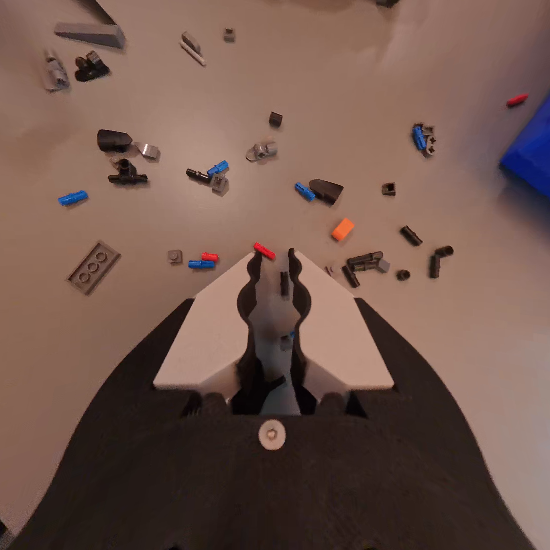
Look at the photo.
What's the camera depth reading for point x=47, y=158? I need it in cm.
15.7
Please report the distance between the lens and point x=410, y=276. I need it in cm.
16.0
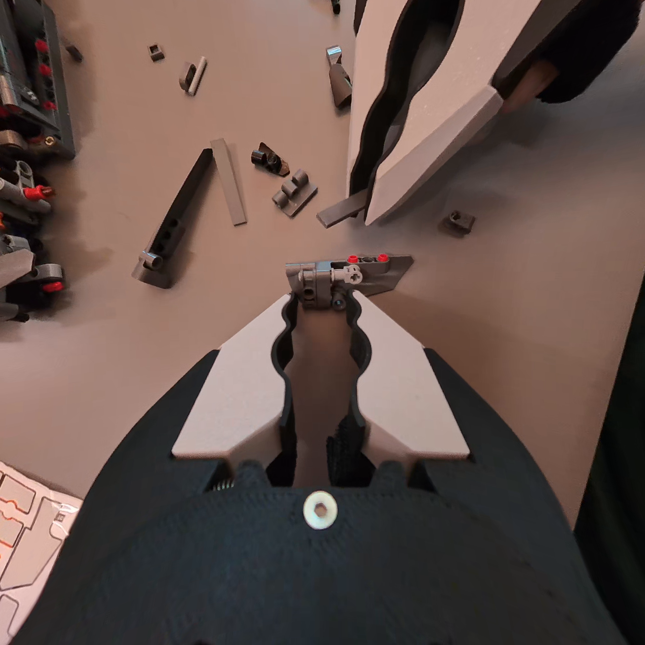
What's the camera depth reading for point x=162, y=8? I need it in cm.
17.2
Please report the distance between the lens and point x=57, y=24. I need it in cm.
17.3
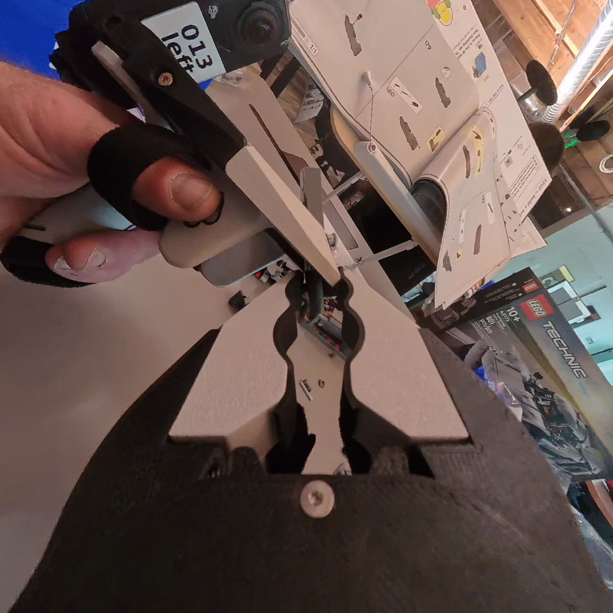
What's the camera depth reading for point x=136, y=173? I need it in cm.
11.2
Please report the distance between the lens and point x=357, y=389. I need it in cm.
7.4
